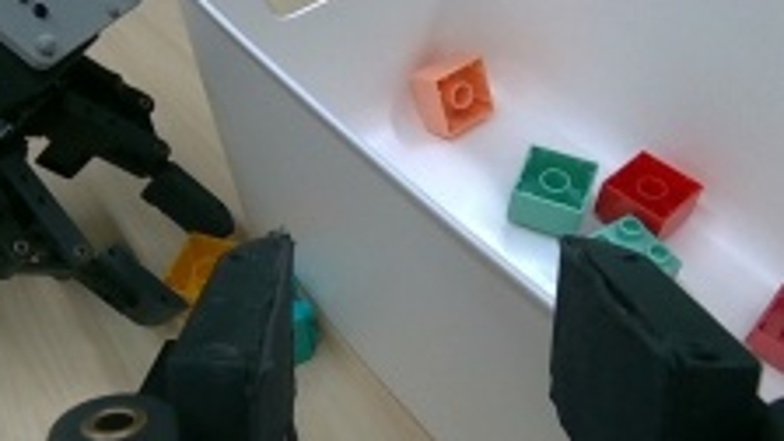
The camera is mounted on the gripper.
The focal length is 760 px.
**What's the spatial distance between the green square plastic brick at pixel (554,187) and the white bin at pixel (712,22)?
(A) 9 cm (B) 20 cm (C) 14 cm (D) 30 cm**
(A) 9 cm

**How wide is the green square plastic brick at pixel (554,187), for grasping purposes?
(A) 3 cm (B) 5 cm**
(A) 3 cm

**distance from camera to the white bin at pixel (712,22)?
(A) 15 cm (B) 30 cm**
(B) 30 cm

